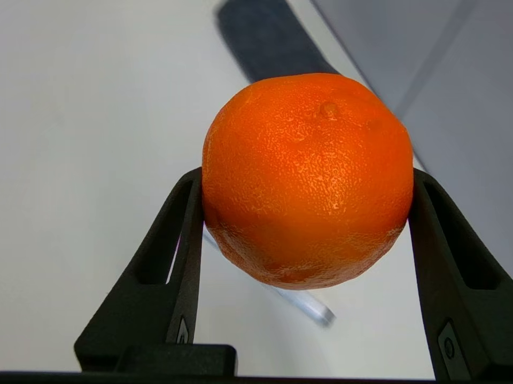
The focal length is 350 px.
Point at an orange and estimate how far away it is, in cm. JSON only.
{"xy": [306, 183], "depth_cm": 9.3}
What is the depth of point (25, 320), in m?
0.272
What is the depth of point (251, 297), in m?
0.295
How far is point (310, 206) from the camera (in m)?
0.093
